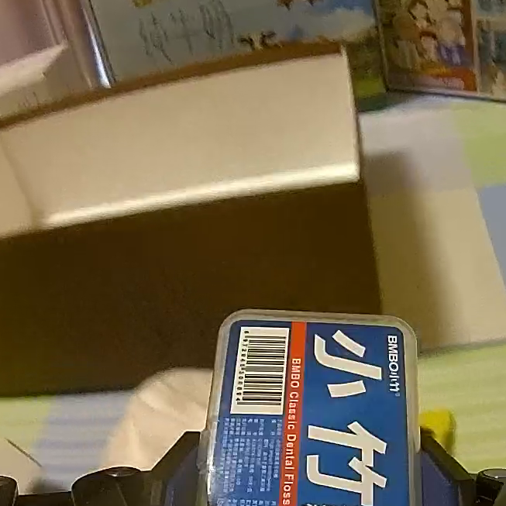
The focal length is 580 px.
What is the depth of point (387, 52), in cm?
60.4
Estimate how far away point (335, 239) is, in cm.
26.9
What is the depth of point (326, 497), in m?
0.116
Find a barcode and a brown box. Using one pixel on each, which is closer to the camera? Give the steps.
Barcode: at (260, 372), depth ≈ 13.5 cm
Brown box: at (87, 249), depth ≈ 27.6 cm
Compare the depths: 13.5 < 27.6
Closer: barcode
